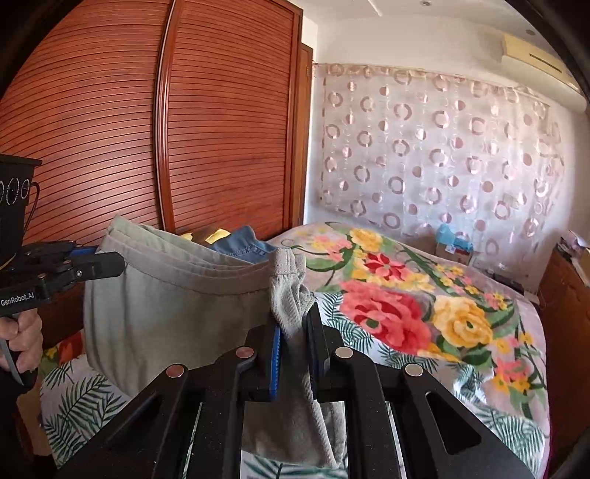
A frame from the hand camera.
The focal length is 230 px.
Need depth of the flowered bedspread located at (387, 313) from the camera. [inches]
Its depth is about 28.6 inches.
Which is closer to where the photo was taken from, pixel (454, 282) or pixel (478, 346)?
Pixel (478, 346) is nearer the lens.
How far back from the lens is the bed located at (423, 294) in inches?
I'd say 32.6 inches.
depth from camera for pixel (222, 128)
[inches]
30.9 inches or so.
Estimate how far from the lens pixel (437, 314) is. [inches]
About 28.5 inches.
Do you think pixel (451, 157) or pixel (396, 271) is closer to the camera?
The nearer one is pixel (396, 271).
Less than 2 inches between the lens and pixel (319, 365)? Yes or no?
No
